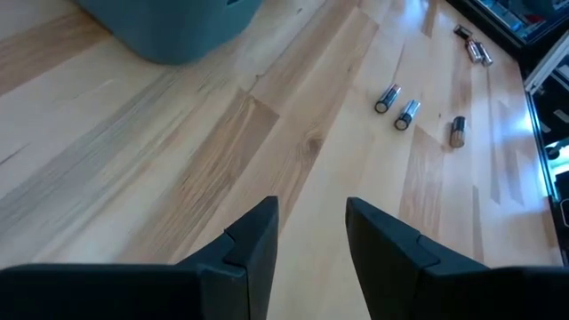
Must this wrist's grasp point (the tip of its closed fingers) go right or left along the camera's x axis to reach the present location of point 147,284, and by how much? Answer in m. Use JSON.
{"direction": "left", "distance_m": 0.027}

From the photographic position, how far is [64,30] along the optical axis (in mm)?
188

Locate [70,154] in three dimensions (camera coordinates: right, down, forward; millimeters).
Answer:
(-119, -5, 157)

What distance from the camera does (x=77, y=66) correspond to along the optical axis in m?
0.18

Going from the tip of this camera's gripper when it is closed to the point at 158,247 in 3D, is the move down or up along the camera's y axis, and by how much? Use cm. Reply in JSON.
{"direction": "down", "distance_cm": 2.7}

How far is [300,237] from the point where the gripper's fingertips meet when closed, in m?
0.09

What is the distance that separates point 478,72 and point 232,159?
0.49 metres

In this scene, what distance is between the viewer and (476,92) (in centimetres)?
44.5

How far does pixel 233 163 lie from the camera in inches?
7.85

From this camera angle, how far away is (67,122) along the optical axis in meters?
0.16

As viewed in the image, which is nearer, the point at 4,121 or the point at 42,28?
the point at 4,121

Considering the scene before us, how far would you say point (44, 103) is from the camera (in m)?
0.16

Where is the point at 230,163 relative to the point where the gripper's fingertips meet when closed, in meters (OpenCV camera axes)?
(-0.049, -0.019, 0.089)

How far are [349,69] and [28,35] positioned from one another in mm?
269

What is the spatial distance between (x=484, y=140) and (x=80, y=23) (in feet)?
1.48

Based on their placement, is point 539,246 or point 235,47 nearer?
point 235,47

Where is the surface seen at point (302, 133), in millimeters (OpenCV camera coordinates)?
(13, -24, 241)

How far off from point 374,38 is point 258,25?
17.5cm

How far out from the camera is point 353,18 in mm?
375

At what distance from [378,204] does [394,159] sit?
59 millimetres

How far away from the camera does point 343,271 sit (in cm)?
19.9

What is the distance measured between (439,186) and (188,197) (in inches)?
9.68

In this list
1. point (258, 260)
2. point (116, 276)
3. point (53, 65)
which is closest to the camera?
point (116, 276)

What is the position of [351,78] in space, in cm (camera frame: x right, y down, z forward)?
(7.0, -9.1, 31.0)

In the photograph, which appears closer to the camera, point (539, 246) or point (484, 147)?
point (539, 246)

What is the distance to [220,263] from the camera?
0.198 feet

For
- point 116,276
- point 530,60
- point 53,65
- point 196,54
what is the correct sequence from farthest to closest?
1. point 530,60
2. point 196,54
3. point 53,65
4. point 116,276
